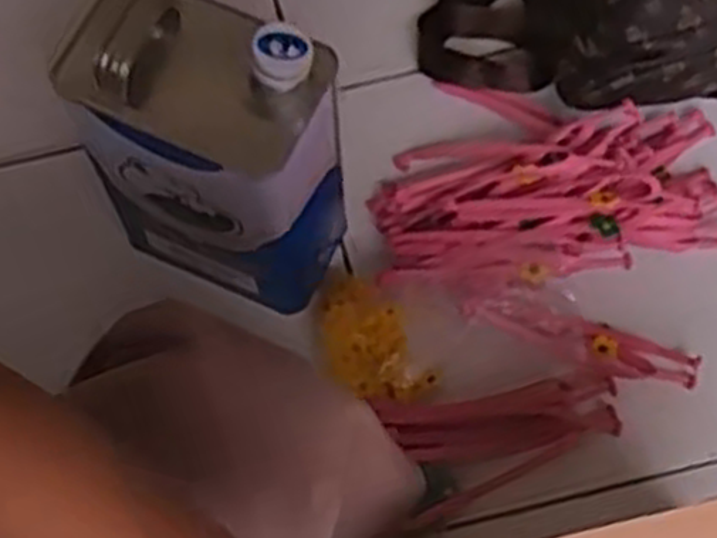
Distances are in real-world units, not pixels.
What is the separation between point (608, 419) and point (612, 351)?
53 millimetres

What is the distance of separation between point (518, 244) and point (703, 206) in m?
0.160

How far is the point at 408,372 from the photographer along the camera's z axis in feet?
2.709

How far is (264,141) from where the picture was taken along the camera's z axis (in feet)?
2.473

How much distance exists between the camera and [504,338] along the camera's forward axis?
32.45 inches

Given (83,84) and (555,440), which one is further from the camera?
(555,440)

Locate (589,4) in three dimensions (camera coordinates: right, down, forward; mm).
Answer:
(182, -207, 880)

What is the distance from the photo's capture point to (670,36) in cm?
84.0

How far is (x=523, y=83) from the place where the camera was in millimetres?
947

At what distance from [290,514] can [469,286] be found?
431mm

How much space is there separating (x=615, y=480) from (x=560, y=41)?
35.9 cm

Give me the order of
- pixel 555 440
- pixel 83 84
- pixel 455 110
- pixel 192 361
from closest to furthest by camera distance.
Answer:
pixel 192 361 < pixel 83 84 < pixel 555 440 < pixel 455 110

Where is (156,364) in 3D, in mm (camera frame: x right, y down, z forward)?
(-85, 40, 455)

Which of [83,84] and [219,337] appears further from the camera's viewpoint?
[83,84]

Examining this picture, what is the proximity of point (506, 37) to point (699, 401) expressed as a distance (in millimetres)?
347

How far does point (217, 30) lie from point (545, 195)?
11.27 inches

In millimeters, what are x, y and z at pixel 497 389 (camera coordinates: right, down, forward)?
(107, 93, 835)

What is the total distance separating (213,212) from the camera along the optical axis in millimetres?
753

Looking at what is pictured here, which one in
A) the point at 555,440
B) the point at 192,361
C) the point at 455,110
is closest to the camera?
the point at 192,361

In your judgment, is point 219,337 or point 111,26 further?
point 111,26

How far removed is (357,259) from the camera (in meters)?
0.880

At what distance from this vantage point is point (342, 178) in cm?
91.4

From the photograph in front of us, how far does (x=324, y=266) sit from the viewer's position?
88.9cm
